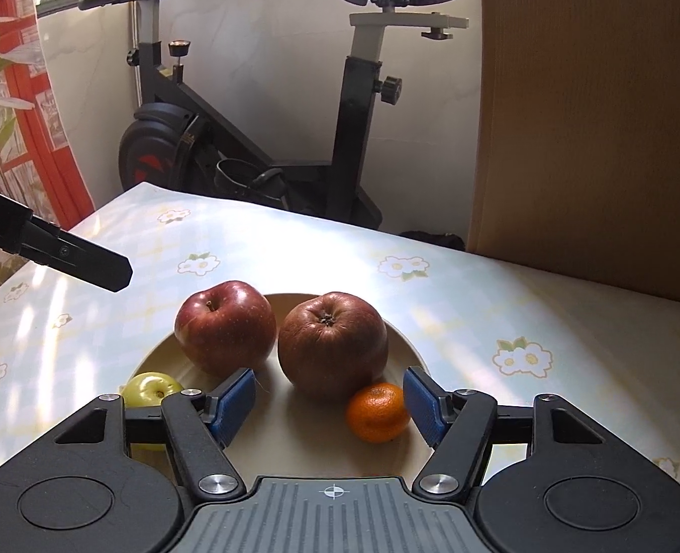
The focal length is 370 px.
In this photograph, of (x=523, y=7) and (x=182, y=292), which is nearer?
(x=523, y=7)

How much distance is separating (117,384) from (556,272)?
0.42 meters

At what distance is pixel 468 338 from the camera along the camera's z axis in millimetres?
265

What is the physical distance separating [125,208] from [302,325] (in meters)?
0.45

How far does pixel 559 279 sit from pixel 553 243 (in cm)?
3.9

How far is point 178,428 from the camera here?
2.91 inches

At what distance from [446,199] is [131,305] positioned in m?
0.88

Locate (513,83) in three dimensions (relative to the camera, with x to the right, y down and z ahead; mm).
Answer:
(146, -162, 262)

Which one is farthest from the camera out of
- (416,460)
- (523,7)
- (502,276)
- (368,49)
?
(368,49)

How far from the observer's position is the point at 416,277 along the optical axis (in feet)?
1.07

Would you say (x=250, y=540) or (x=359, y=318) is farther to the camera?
(x=359, y=318)

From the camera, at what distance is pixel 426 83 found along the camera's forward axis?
836 mm

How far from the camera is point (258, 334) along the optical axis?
0.721 ft

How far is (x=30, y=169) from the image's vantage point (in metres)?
0.60

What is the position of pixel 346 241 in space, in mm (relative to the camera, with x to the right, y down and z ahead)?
(6, -36, 381)

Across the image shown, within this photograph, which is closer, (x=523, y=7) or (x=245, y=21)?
(x=523, y=7)

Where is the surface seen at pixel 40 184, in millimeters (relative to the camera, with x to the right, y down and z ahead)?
(-680, -218, 638)

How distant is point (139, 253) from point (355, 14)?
519 mm

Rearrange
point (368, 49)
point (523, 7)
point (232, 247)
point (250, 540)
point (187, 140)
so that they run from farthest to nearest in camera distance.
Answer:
point (187, 140) → point (368, 49) → point (232, 247) → point (523, 7) → point (250, 540)

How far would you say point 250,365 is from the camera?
225 millimetres

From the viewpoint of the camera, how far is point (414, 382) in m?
0.12

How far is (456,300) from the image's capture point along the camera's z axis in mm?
299

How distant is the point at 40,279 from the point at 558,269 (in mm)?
611
